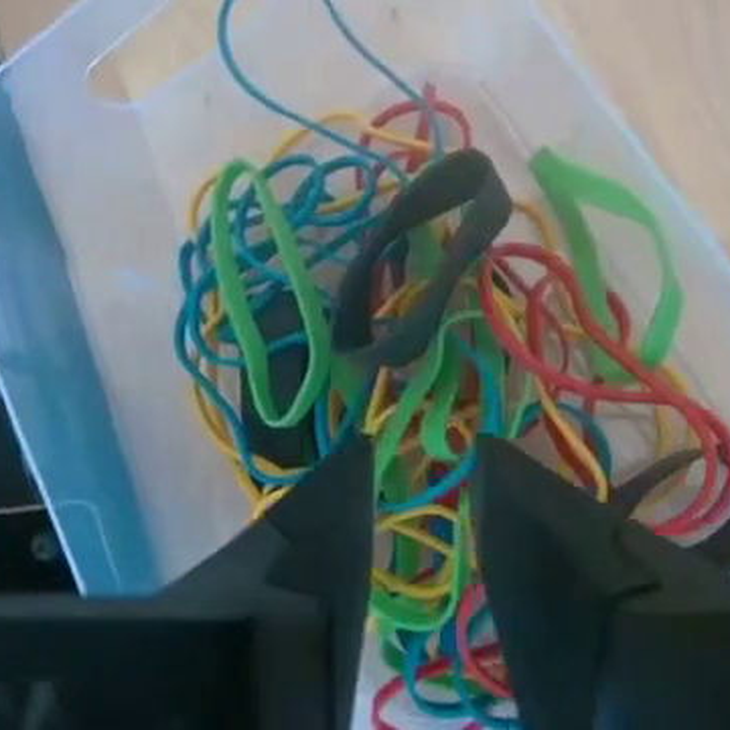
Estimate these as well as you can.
How far off are the gripper fingertips from the bin near (19,305), in centimetres? A rough figure will do. Number only. -> 19
